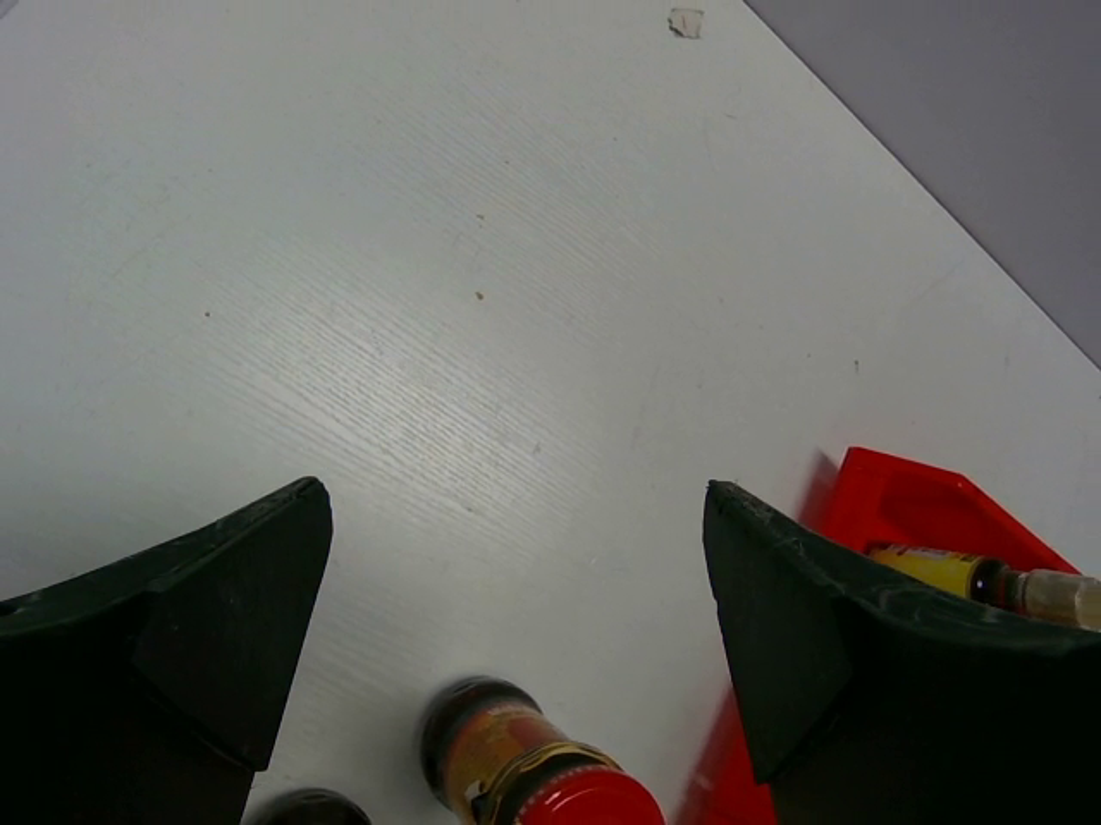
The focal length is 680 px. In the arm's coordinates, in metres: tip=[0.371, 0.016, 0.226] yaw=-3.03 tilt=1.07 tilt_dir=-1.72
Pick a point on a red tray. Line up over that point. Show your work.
Red tray: pixel (888, 499)
Where the gripper would land: (348, 500)
Gap right in the image ≈ 0.353 m
Gap up in the image ≈ 0.002 m
Image right, in the arm's axes = (cos(yaw), sin(yaw)) = (cos(-3.03), sin(-3.03)) = (-0.994, -0.111)
Image up, in the arm's axes = (-sin(yaw), cos(yaw)) = (0.111, -0.994)
Move = gap right × image right + gap up × image up = 0.353 × (-0.994, -0.111) + 0.002 × (0.111, -0.994) = (-0.351, -0.041) m
Target = tip + move = (0.371, 0.016) + (-0.351, -0.041) = (0.020, -0.025) m
Distance to move = √((-0.351)² + (-0.041)²) = 0.353 m
Lined up to begin with (within 0.02 m)? 0.353 ≥ 0.02, so no
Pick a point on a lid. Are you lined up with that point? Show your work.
Lid: pixel (590, 794)
Where the gripper would land: (348, 500)
Gap right in the image ≈ 0.067 m
Gap up in the image ≈ -0.105 m
Image right, in the arm's axes = (cos(yaw), sin(yaw)) = (cos(-3.03), sin(-3.03)) = (-0.994, -0.111)
Image up, in the arm's axes = (-sin(yaw), cos(yaw)) = (0.111, -0.994)
Move = gap right × image right + gap up × image up = 0.067 × (-0.994, -0.111) + (-0.105) × (0.111, -0.994) = (-0.078, 0.097) m
Target = tip + move = (0.371, 0.016) + (-0.078, 0.097) = (0.293, 0.113) m
Distance to move = √((-0.078)² + 0.097²) = 0.124 m
Lined up (within 0.02 m)? 0.124 ≥ 0.02, so no
